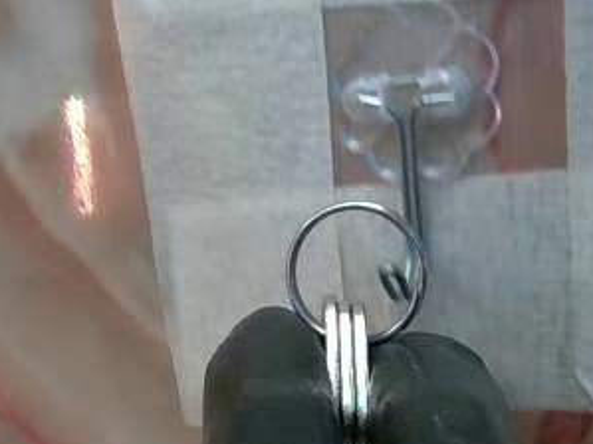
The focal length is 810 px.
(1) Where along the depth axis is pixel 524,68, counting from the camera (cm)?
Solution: 10.1 cm
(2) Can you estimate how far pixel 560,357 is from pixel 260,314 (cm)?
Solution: 4.2 cm
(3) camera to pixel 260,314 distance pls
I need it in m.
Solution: 0.119 m
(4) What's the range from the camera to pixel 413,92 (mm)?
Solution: 107 mm
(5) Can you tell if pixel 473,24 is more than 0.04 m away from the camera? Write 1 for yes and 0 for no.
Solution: 1
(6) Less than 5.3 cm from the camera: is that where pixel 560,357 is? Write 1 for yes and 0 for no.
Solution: 0
